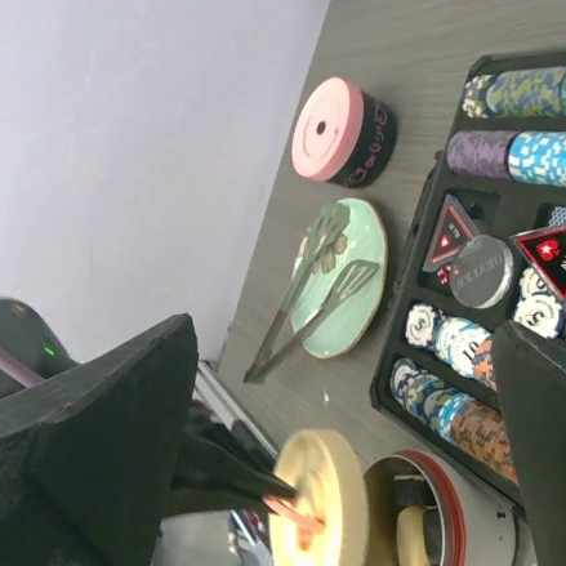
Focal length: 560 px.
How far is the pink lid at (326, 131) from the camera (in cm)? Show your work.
Physical span ~ 11.9 cm
Endpoints: (304, 175), (350, 84)
Span in the image = sqrt((350 - 304)**2 + (175 - 84)**2) = 102 px
Depth = focal length * physical span / span in the image = 560 * 11.9 / 102 = 65.3 cm
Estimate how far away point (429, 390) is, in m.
0.450
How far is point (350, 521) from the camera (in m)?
0.356
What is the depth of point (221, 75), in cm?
91.2
